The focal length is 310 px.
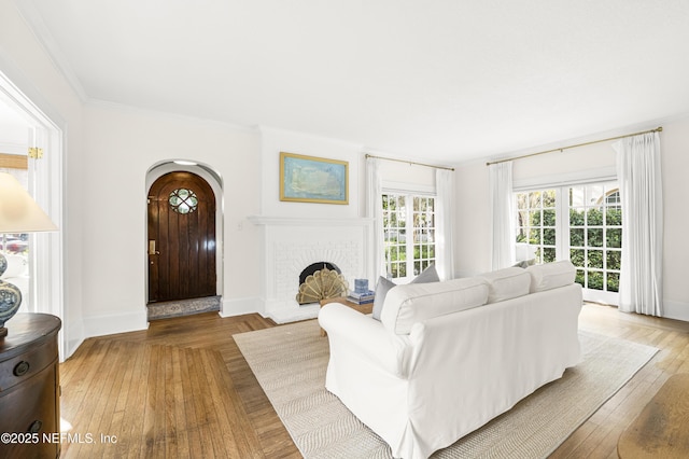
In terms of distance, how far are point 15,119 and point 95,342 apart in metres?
2.22

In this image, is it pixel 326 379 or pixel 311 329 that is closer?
pixel 326 379

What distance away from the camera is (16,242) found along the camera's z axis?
2385 mm

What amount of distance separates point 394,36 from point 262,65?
46.2 inches

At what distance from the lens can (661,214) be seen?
13.2 feet

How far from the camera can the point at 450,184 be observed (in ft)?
21.1

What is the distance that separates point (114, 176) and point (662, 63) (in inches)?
218

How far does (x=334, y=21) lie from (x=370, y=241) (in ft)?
12.3

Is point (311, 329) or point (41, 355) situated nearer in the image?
point (41, 355)

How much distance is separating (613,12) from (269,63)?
249cm

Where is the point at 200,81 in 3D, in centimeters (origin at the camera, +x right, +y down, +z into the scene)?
(-140, -144, 298)

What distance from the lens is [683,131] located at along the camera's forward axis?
3.86 m

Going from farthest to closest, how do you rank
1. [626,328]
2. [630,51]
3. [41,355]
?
[626,328]
[630,51]
[41,355]

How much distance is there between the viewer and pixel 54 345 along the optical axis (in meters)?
1.55

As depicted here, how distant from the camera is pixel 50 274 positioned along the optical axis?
268 centimetres

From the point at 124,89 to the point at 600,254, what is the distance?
6.61 m

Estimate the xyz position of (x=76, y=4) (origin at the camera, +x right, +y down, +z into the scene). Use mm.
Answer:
(-1719, -1442, 1966)

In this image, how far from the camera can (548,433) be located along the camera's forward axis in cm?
178

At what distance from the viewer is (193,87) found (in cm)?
311

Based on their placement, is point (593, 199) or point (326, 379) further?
point (593, 199)

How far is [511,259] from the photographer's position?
5.56m

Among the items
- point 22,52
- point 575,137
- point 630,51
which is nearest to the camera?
point 22,52

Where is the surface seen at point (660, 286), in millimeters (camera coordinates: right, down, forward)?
(4144, 741, 4012)
